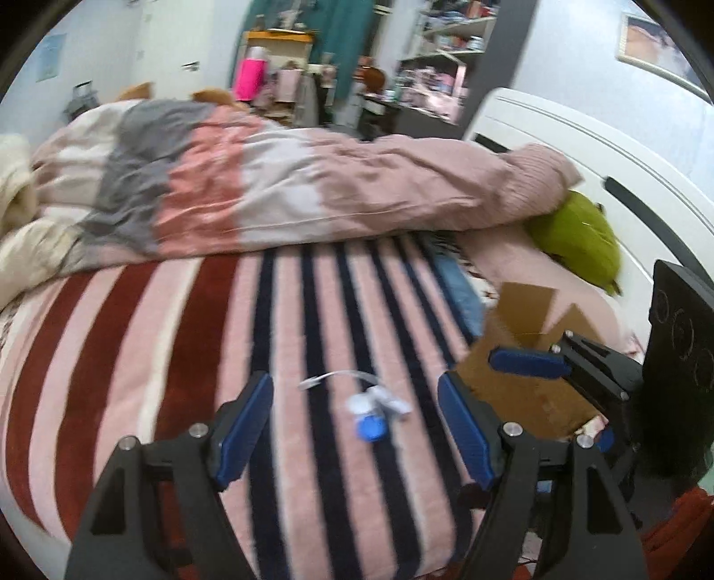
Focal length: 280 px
Which of the two, the striped bed at (x=178, y=357) or point (x=414, y=261), is further from the camera?
point (x=414, y=261)
Depth reading at point (x=255, y=364)? Give it in metres. Number only.
0.315
Distance of point (x=309, y=419) relative to point (x=433, y=212)? Give it in metres. Number only.
0.439
